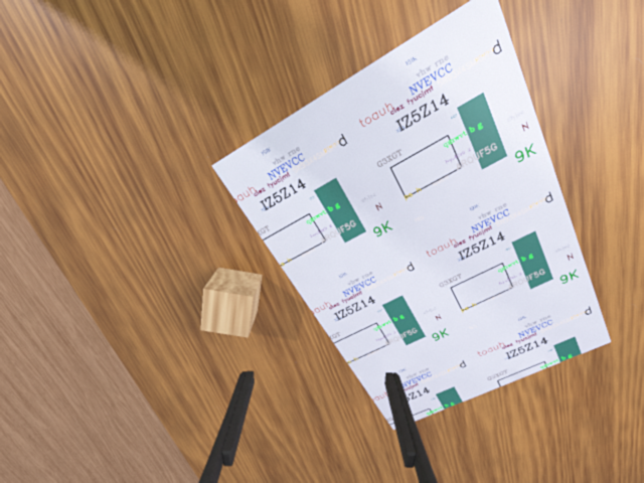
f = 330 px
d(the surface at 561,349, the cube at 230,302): 28.7 centimeters
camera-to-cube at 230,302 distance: 23.3 centimeters
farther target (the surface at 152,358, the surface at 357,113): the surface at 152,358
